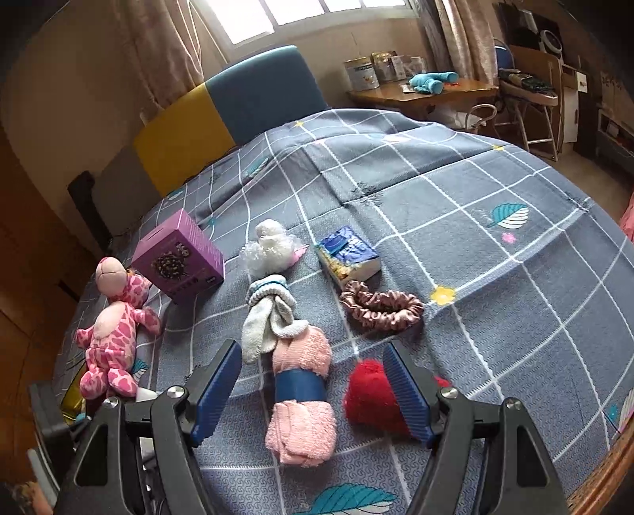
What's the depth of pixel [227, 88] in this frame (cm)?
Relative to the camera, pixel [227, 88] sits at a depth of 65.6 cm.
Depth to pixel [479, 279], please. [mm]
Seen from the camera, pixel [479, 279] lies at a depth of 213 mm.
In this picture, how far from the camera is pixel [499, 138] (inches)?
Pixel [499, 138] sits 28.3 in from the camera.
